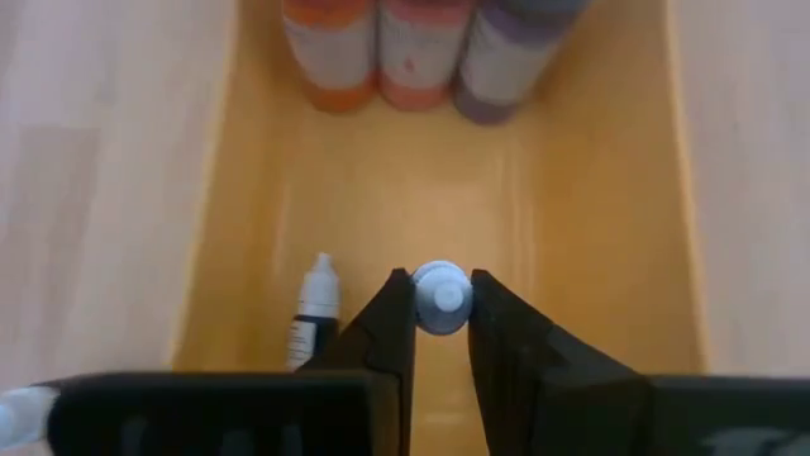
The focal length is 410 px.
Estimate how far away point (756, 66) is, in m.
0.214
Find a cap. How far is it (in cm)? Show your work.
Pixel: (319, 298)
Endpoints: (303, 285), (338, 285)
Span in pixels = 338 − 303 = 35 px
True span ≈ 1.4 cm
Distance = focal length × true span / span in pixels = 410 × 1.4 / 35 = 16.4 cm
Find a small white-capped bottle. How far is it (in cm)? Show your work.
Pixel: (313, 329)
Endpoints: (299, 309), (337, 319)
Span in pixels = √((337 − 299)² + (319 − 309)²) = 39 px
True span ≈ 1.5 cm
Distance = focal length × true span / span in pixels = 410 × 1.5 / 39 = 15.8 cm
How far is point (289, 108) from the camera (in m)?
0.188
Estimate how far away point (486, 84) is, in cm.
16.9
